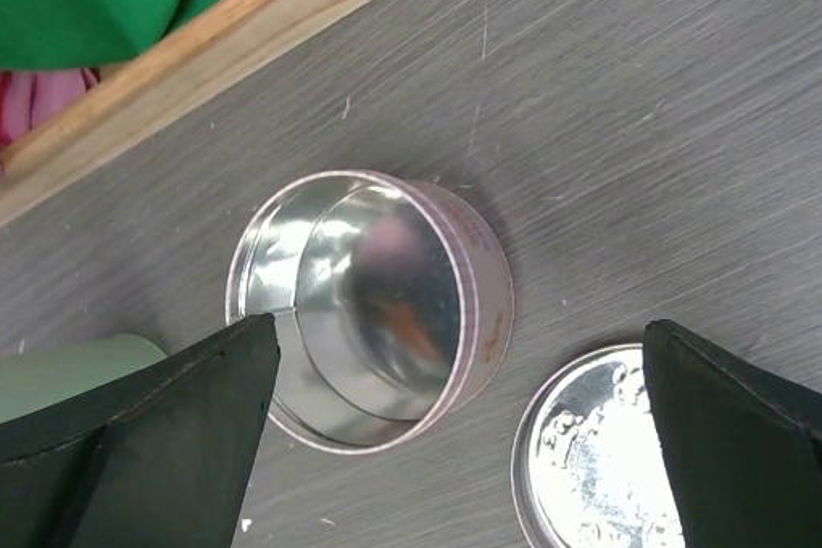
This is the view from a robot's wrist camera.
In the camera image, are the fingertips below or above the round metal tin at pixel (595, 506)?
Above
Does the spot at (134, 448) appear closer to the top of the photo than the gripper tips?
No
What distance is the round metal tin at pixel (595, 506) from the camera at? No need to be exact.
317 mm
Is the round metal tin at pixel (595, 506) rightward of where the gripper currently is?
Yes
